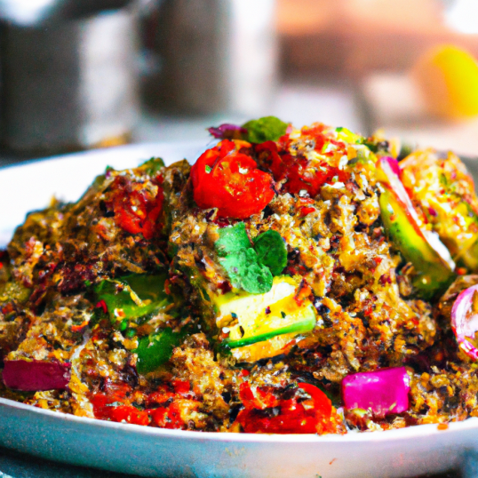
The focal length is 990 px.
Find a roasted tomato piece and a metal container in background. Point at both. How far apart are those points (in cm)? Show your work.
Roasted tomato piece: pixel (285, 411), depth ≈ 29.4 cm
Metal container in background: pixel (67, 82), depth ≈ 54.9 cm
Offset across the image ≈ 17.8 cm
Depth offset = 54.9 - 29.4 = 25.5 cm
Total distance = sqrt(offset across the image^2 + depth offset^2) = sqrt(17.8^2 + 25.5^2) = 31.1 cm
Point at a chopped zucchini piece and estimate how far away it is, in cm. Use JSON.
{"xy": [263, 314], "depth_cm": 30.0}
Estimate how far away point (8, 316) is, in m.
0.325
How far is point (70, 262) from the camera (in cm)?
32.6
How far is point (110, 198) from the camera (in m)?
0.326
